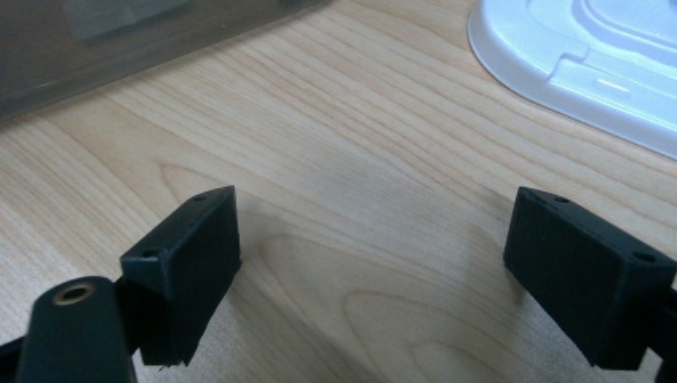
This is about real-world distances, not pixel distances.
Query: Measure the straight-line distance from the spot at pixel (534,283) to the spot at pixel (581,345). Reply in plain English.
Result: Straight-line distance, the spot at pixel (534,283) to the spot at pixel (581,345): 15 millimeters.
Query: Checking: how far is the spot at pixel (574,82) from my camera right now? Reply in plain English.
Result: Along the camera's viewing axis, the spot at pixel (574,82) is 121 millimeters out.
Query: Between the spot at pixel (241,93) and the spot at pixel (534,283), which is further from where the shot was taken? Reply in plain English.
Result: As for the spot at pixel (534,283) and the spot at pixel (241,93), the farther away is the spot at pixel (241,93).
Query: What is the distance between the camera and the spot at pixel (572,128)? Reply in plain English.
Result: The distance between the lens and the spot at pixel (572,128) is 123 millimeters.
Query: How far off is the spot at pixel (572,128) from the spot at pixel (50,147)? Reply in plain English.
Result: The direct distance between the spot at pixel (50,147) and the spot at pixel (572,128) works out to 187 millimeters.
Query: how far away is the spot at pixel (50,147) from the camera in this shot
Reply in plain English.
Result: The spot at pixel (50,147) is at a depth of 123 millimeters.
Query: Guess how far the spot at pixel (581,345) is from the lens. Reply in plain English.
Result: In camera coordinates, the spot at pixel (581,345) has a depth of 67 millimeters.
